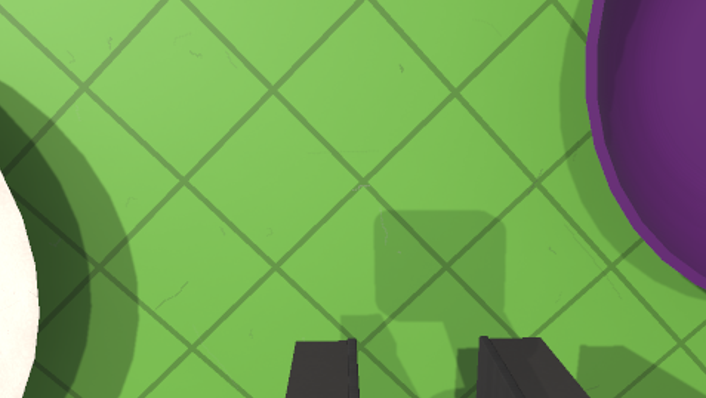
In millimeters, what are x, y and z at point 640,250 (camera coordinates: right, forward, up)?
(97, 170, -17)

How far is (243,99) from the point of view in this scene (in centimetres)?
15.5

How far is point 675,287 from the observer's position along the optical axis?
173 mm

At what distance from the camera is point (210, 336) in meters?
0.17

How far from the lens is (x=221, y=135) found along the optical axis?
15.7 cm

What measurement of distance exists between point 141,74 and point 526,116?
0.391ft

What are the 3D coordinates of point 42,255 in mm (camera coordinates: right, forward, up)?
(-99, 160, -18)

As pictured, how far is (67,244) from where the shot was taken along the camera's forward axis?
0.524 ft

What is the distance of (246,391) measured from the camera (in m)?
0.17

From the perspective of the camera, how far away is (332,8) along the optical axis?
152mm

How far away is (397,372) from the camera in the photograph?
0.17m

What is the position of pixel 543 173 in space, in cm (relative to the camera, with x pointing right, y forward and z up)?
(6.2, 16.4, 0.8)

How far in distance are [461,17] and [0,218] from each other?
144mm

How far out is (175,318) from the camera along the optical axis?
0.17 meters
